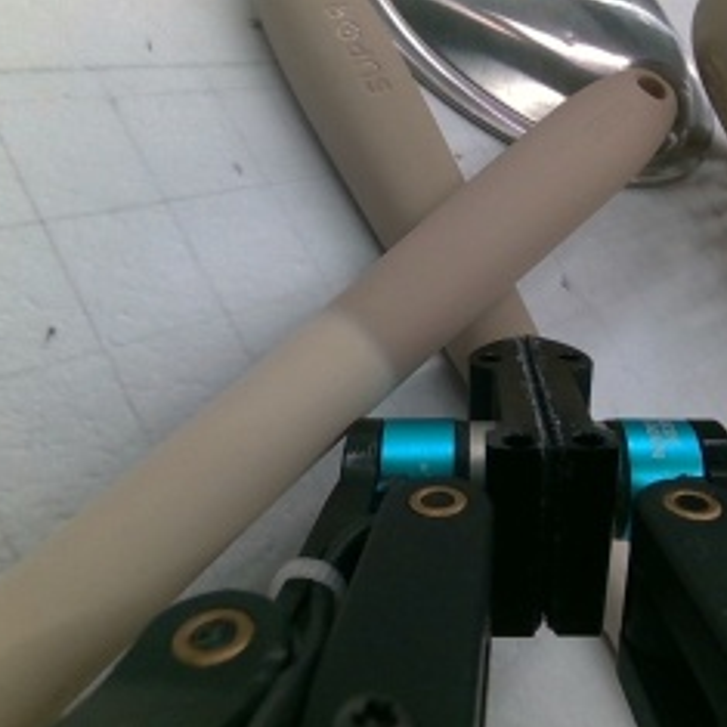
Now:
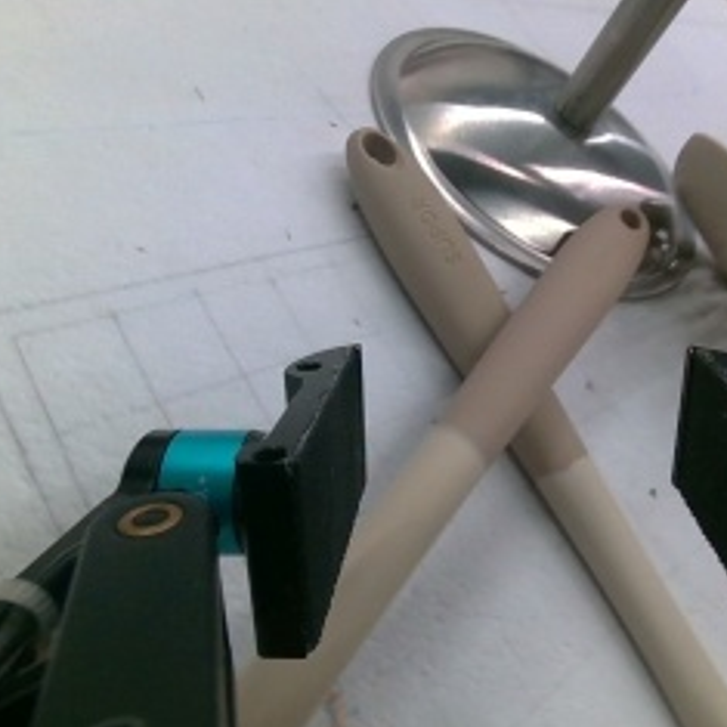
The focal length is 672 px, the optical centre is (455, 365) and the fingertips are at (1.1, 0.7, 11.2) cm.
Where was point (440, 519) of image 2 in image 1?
[316, 435]
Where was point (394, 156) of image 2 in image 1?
out of view
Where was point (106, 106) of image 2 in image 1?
out of view
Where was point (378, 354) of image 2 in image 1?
[265, 212]
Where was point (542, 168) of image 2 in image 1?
[525, 15]
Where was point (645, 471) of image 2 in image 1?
[632, 397]
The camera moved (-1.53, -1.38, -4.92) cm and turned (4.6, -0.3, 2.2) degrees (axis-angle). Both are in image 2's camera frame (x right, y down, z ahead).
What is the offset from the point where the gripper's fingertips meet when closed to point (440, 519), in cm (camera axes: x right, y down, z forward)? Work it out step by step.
Match in image 1: (316, 435)
Lens distortion: small
Without the rotation = (316, 435) rotated by (-4.6, 0.3, -2.2) degrees = (322, 495)
Disparity in x = 322 - 440 = -118 px
Pixels from centre = 322 - 455 = -133 px
Depth = (focal length × move right - pixels from centre × move ahead) / disparity = (672 × (-1.53) - (-133) × (-4.92)) / (-118) = (-1028.16 - 654.36) / (-118) = -1682.52 / (-118) = 14.3 cm
Right of the camera = (x - centre x) × depth / focal length = (440 - 455) × 14.3 / 672 = -0.3 cm
Down from the camera = (y - centre y) × depth / focal length = (519 - 365) × 14.3 / 672 = 3.3 cm
Offset = (right, down, depth) - fingertips = (-0.3, 3.3, 14.3) - (1.1, 0.7, 11.2) = (-1.4, 2.6, 3.1) cm
Between the fingers? no
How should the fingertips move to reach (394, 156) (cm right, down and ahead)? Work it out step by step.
Match in image 1: out of view, so can't triangulate
Depth by eye ≈ 19.8 cm
Right of the camera = (x - centre x) × depth / focal length = (394 - 455) × 19.8 / 672 = -1.8 cm
Down from the camera = (y - centre y) × depth / focal length = (156 - 365) × 19.8 / 672 = -6.2 cm
Offset = (right, down, depth) - fingertips = (-1.8, -6.2, 19.8) - (1.1, 0.7, 11.2) = (-2.9, -6.9, 8.6) cm
Between the fingers? no
